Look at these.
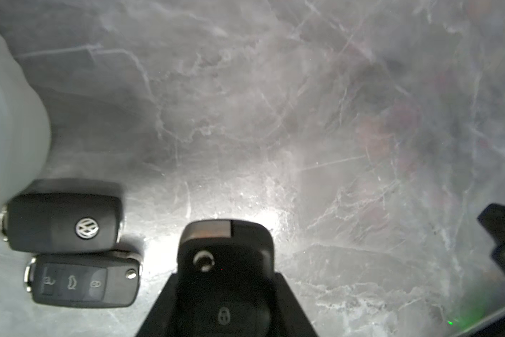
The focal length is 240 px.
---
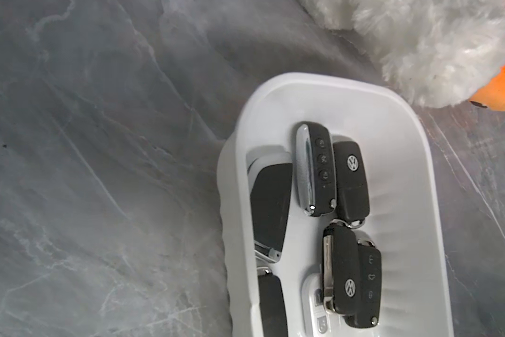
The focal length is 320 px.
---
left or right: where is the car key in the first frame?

Left.

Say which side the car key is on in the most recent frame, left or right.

Right.

